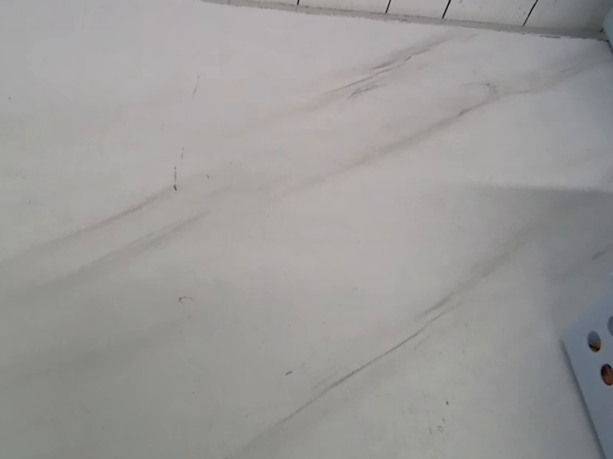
From where this photo was taken, how far away is the spot at (139, 258) (cm)? -> 24.6
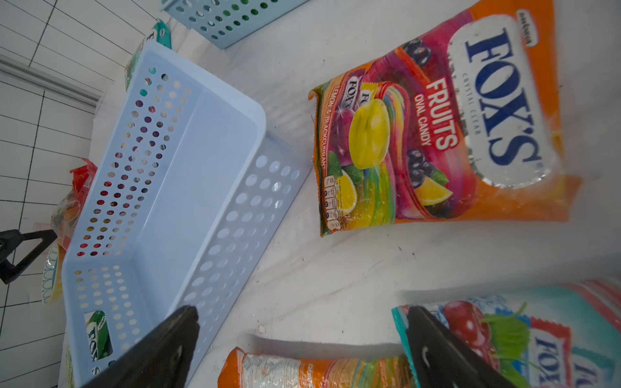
From where this photo was taken, how far away is the spot at (104, 295) (cm)? -> 30.3
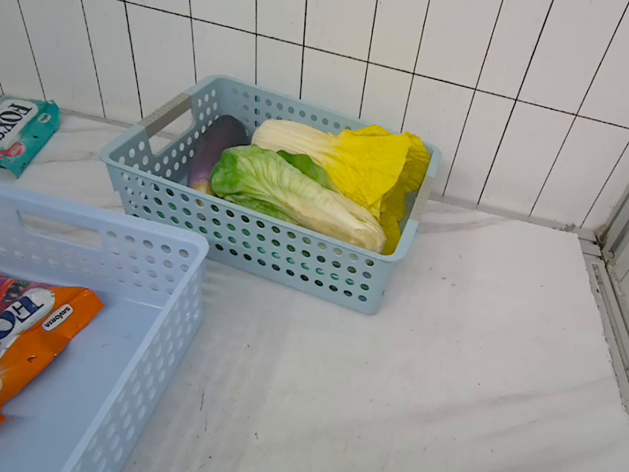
From where this photo was taken, how far away is the spot at (553, 381) (cm)? -> 41.5
